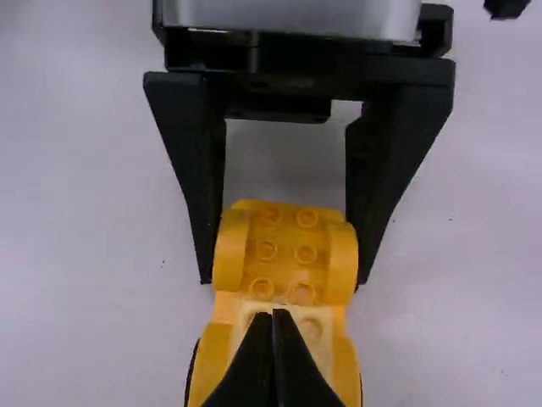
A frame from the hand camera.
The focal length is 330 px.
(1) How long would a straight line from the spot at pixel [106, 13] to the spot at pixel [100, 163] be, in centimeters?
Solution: Roughly 12.6cm in a straight line.
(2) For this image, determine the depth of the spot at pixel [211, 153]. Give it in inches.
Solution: It's roughly 4.5in from the lens.
